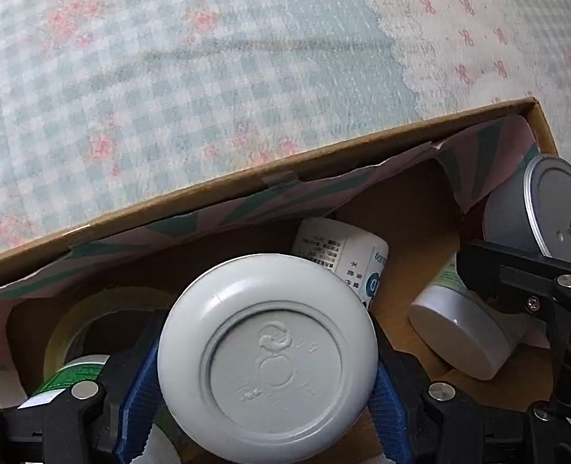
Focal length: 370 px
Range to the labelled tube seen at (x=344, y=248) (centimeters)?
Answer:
about 17.1 cm
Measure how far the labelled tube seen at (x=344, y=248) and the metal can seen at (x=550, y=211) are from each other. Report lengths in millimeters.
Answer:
about 93 mm
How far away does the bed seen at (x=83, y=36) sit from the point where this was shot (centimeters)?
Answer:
about 18.7 cm
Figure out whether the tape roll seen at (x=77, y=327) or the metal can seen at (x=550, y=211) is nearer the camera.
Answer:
the metal can
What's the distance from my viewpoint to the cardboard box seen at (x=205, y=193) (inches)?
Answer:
about 4.3 in
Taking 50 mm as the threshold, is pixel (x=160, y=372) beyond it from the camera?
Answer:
yep
